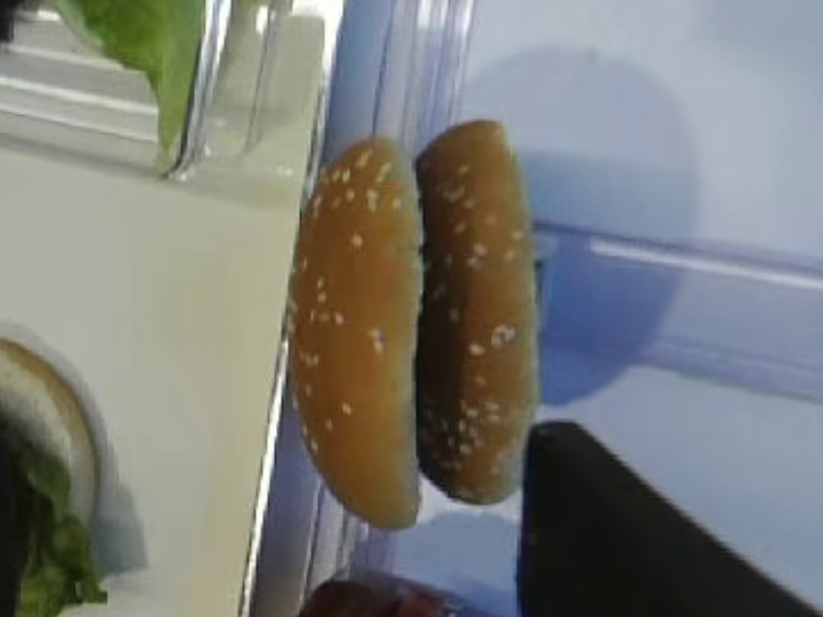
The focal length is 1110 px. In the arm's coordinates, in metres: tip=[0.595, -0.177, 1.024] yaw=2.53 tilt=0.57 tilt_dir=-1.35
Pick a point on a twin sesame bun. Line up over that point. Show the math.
Twin sesame bun: at (392, 407)
Where the gripper would land: (510, 362)
Gap right in the image ≈ -0.018 m
Gap up in the image ≈ -0.008 m
Image right, in the arm's axes = (cos(yaw), sin(yaw)) = (cos(2.53), sin(2.53)) = (-0.819, 0.574)
Image up, in the arm's axes = (-sin(yaw), cos(yaw)) = (-0.574, -0.819)
Move = gap right × image right + gap up × image up = -0.018 × (-0.819, 0.574) + (-0.008) × (-0.574, -0.819) = (0.019, -0.004) m
Goal = tip + move = (0.595, -0.177) + (0.019, -0.004) = (0.614, -0.181) m
Distance to move = √(0.019² + (-0.004)²) = 0.019 m
Lined up to begin with (within 0.02 m)? 0.019 < 0.02, so yes
